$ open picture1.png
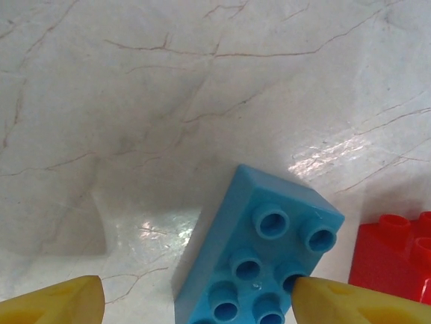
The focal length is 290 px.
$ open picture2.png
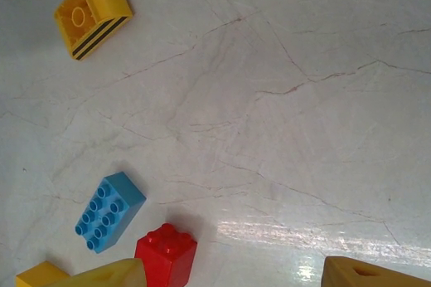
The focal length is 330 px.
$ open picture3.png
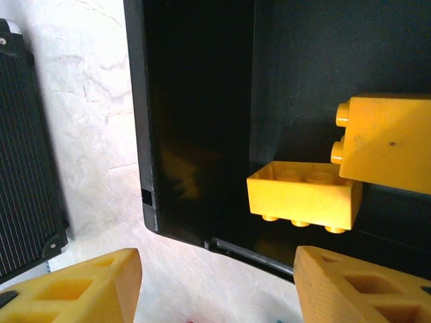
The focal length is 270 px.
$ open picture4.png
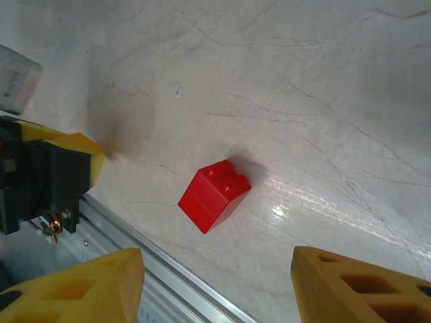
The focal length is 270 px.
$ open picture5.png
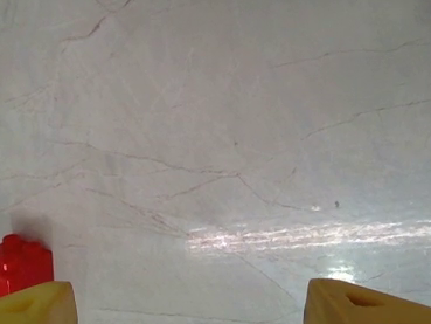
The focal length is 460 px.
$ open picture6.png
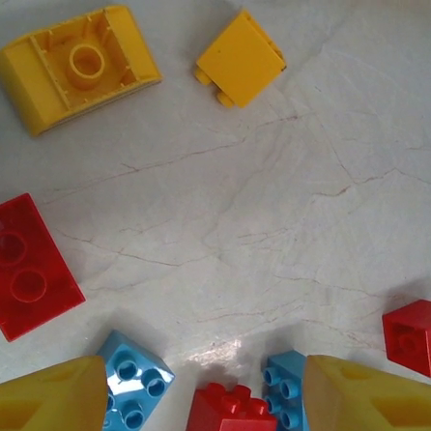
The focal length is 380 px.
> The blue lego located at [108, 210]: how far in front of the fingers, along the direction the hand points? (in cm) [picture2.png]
13.9 centimeters
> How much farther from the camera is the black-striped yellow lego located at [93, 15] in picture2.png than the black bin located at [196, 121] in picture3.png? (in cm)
9.6 centimeters
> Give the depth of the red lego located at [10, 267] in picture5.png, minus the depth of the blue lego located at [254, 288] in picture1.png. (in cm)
14.4 centimeters
